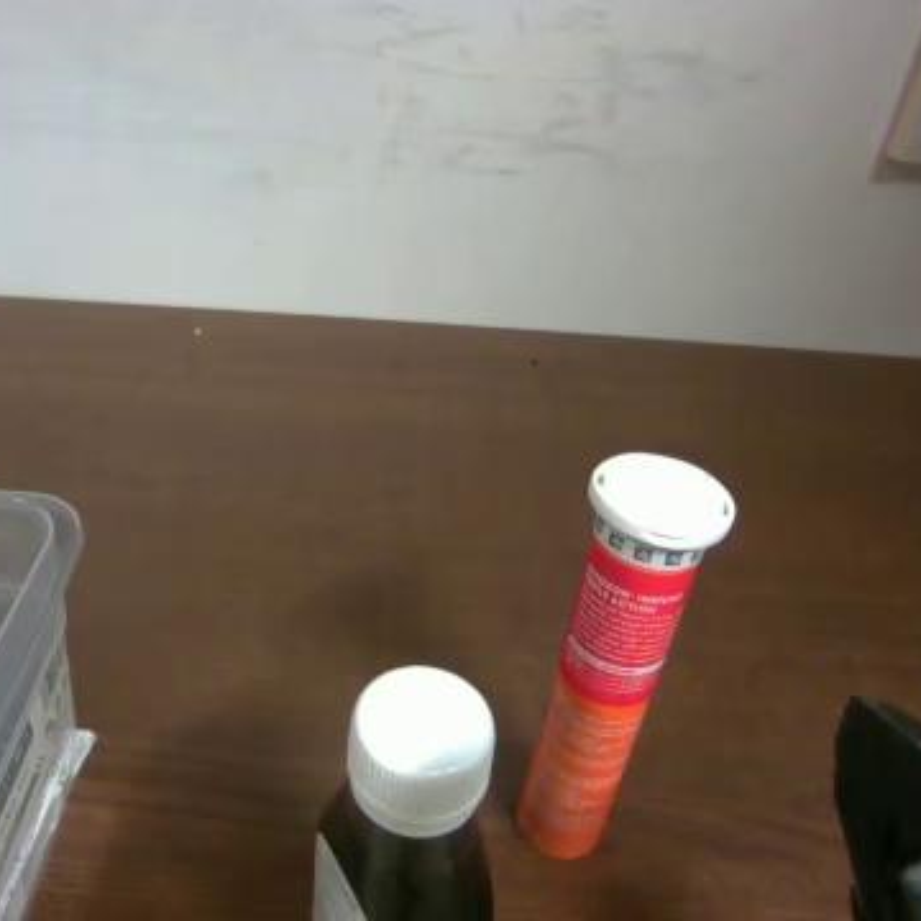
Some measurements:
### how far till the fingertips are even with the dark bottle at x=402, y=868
Roughly 4.6 cm.

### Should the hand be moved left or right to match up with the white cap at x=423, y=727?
Right.

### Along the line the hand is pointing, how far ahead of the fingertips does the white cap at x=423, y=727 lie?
Roughly 5.6 cm.

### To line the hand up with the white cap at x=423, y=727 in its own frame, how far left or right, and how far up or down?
Right by 1.1 cm, then down by 4.6 cm.

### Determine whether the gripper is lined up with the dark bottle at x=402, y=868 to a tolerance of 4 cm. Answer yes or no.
No.

